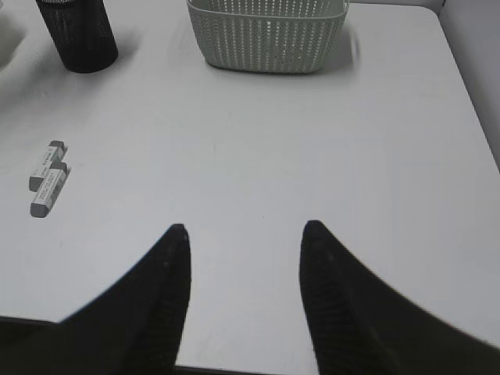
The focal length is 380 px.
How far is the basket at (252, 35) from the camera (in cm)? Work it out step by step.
Real size ≈ 18.3 cm
Edges: (195, 36), (336, 36)
Size in pixels = 336 - 195 = 141 px
Depth = focal length × real size / size in pixels = 380 × 18.3 / 141 = 49.3 cm
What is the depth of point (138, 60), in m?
0.55
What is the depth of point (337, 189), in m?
0.41
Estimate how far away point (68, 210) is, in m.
0.40
